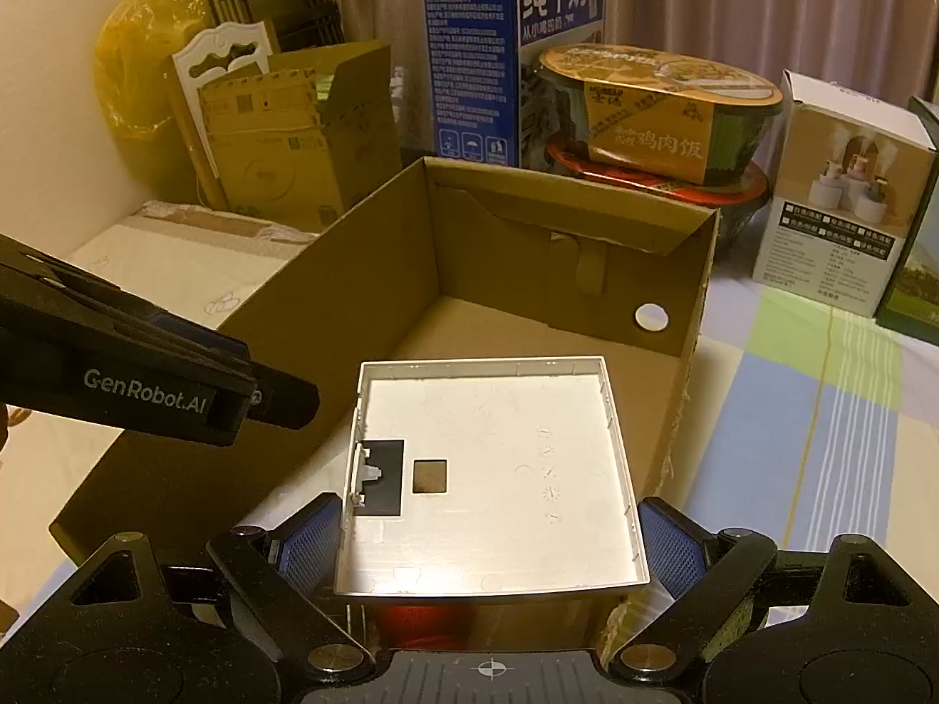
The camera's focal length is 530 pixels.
If you ran np.fliplr on the photo, which side would the box seen at [854, 164] appear on, left or right?
Answer:
left
Scanning sideways across the image, starting from which edge, right or left, would the box seen at [854, 164] turn up later?
Answer:
left
